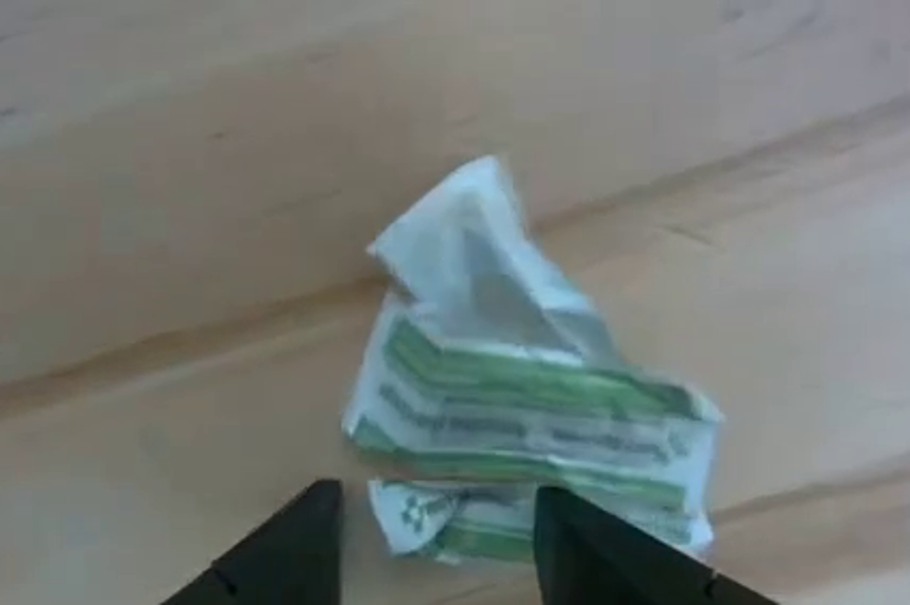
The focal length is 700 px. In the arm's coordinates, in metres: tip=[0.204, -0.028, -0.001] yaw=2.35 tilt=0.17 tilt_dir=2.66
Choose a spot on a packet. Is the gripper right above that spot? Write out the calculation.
Packet: at (526, 432)
Spot straight below the gripper: (445, 514)
Error right in the picture ≈ 0.011 m
Error up in the picture ≈ 0.015 m
Picture right, in the arm's axes = (cos(yaw), sin(yaw)) = (cos(2.35), sin(2.35)) = (-0.703, 0.711)
Picture up, in the arm's axes = (-sin(yaw), cos(yaw)) = (-0.711, -0.703)
Move = error right · picture right + error up · picture up = 0.011 · (-0.703, 0.711) + 0.015 · (-0.711, -0.703) = (-0.018, -0.003) m
Goal = tip + move = (0.204, -0.028) + (-0.018, -0.003) = (0.186, -0.031) m
Length of the move = √((-0.018)² + (-0.003)²) = 0.018 m
Lined up (within 0.02 m)? 0.018 < 0.02, so yes
